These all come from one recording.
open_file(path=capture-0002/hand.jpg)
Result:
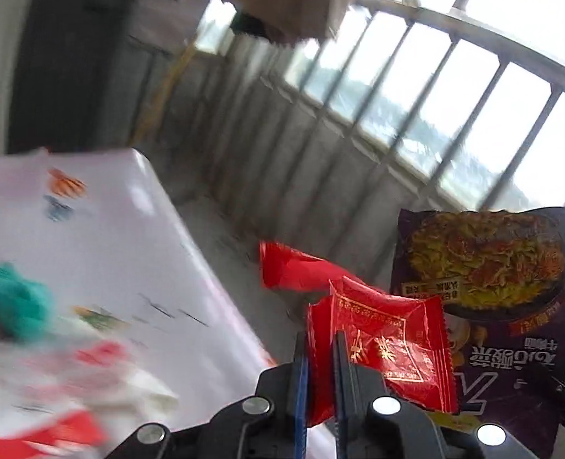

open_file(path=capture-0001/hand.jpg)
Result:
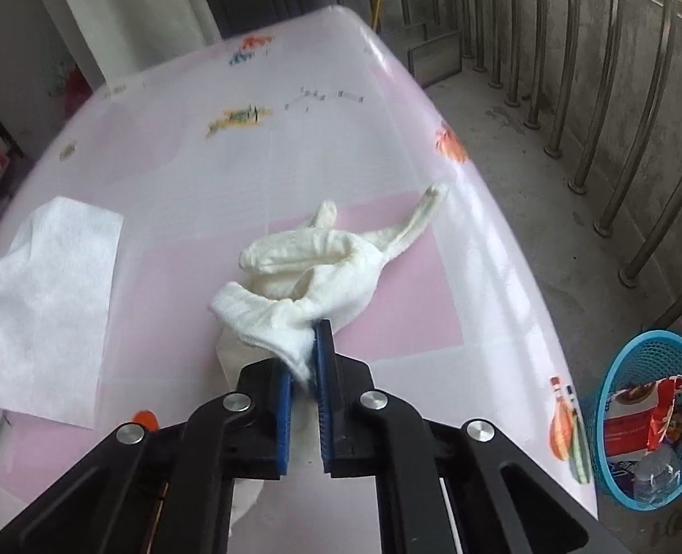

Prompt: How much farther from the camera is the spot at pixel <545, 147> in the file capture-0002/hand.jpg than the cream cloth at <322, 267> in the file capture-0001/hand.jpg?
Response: 414 millimeters

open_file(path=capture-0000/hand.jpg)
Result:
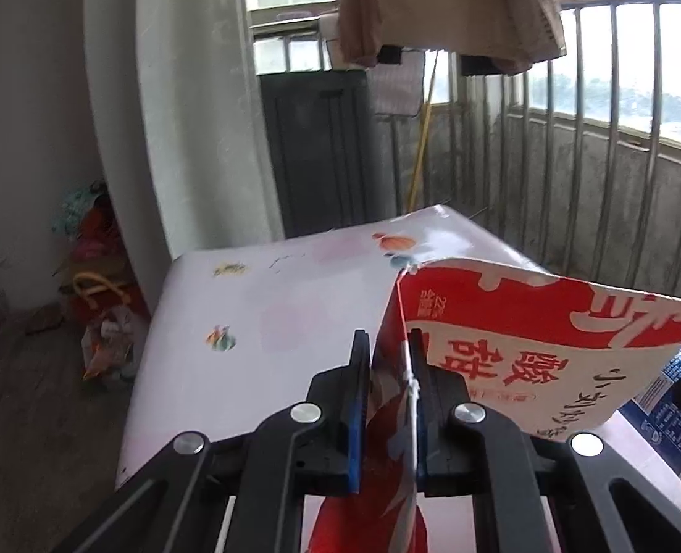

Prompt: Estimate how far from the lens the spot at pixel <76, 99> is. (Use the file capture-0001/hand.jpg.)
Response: 960 millimeters

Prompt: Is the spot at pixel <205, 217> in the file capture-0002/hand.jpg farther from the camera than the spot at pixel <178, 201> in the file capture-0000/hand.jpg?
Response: yes

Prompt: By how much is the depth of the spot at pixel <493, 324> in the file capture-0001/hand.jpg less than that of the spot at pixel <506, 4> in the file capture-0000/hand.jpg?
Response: 520 millimeters

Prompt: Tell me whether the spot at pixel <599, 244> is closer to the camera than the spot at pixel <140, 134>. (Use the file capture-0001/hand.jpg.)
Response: no

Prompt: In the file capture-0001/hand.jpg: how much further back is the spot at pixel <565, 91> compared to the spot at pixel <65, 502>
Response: 640 millimeters

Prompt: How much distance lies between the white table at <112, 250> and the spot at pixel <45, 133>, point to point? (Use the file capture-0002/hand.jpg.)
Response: 710 millimeters

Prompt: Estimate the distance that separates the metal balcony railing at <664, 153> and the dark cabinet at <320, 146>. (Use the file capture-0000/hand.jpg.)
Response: 998 millimeters

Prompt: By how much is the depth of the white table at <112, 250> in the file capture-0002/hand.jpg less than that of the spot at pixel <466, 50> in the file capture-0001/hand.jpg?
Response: 837 millimeters

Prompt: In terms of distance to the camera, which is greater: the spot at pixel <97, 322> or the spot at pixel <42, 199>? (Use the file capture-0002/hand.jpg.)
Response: the spot at pixel <42, 199>

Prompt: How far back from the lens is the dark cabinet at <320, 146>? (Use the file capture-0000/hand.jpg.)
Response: 1069 millimeters

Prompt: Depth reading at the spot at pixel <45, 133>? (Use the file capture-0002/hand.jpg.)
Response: 784 millimeters

